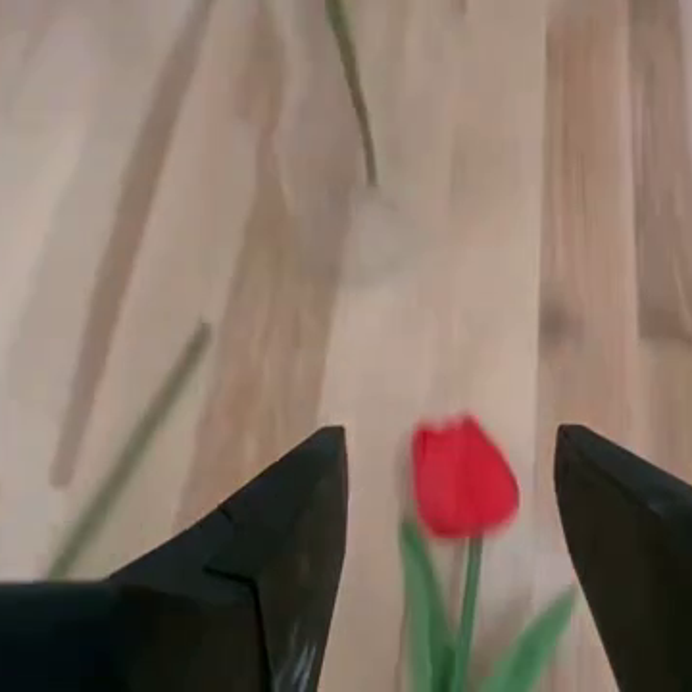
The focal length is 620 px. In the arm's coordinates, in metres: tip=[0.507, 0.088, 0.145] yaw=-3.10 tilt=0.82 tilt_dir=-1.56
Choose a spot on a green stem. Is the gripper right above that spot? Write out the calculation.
Green stem: pixel (473, 544)
Going straight down, the gripper lands at: (414, 562)
Offset right in the image ≈ 0.022 m
Offset up in the image ≈ 0.006 m
Image right, in the arm's axes = (cos(yaw), sin(yaw)) = (cos(-3.10), sin(-3.10)) = (-0.999, -0.042)
Image up, in the arm's axes = (-sin(yaw), cos(yaw)) = (0.042, -0.999)
Move = offset right * image right + offset up * image up = 0.022 * (-0.999, -0.042) + 0.006 * (0.042, -0.999) = (-0.022, -0.007) m
Target = tip + move = (0.507, 0.088) + (-0.022, -0.007) = (0.485, 0.081) m
Distance to move = sqrt((-0.022)^2 + (-0.007)^2) = 0.023 m
Lined up (within 0.02 m)? 0.023 >= 0.02, so no
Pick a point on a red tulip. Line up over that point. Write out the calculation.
Red tulip: pixel (460, 469)
Going straight down, the gripper lands at: (414, 562)
Offset right in the image ≈ 0.015 m
Offset up in the image ≈ 0.028 m
Image right, in the arm's axes = (cos(yaw), sin(yaw)) = (cos(-3.10), sin(-3.10)) = (-0.999, -0.042)
Image up, in the arm's axes = (-sin(yaw), cos(yaw)) = (0.042, -0.999)
Move = offset right * image right + offset up * image up = 0.015 * (-0.999, -0.042) + 0.028 * (0.042, -0.999) = (-0.014, -0.029) m
Target = tip + move = (0.507, 0.088) + (-0.014, -0.029) = (0.493, 0.059) m
Distance to move = sqrt((-0.014)^2 + (-0.029)^2) = 0.032 m
Already lined up (within 0.02 m)? 0.032 >= 0.02, so no
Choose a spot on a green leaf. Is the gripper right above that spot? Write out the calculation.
Green leaf: pixel (525, 656)
Going straight down, the gripper lands at: (414, 562)
Offset right in the image ≈ 0.039 m
Offset up in the image ≈ -0.033 m
Image right, in the arm's axes = (cos(yaw), sin(yaw)) = (cos(-3.10), sin(-3.10)) = (-0.999, -0.042)
Image up, in the arm's axes = (-sin(yaw), cos(yaw)) = (0.042, -0.999)
Move = offset right * image right + offset up * image up = 0.039 * (-0.999, -0.042) + (-0.033) * (0.042, -0.999) = (-0.040, 0.031) m
Target = tip + move = (0.507, 0.088) + (-0.040, 0.031) = (0.467, 0.119) m
Distance to move = sqrt((-0.040)^2 + 0.031^2) = 0.051 m
Lined up (within 0.02 m)? 0.051 >= 0.02, so no
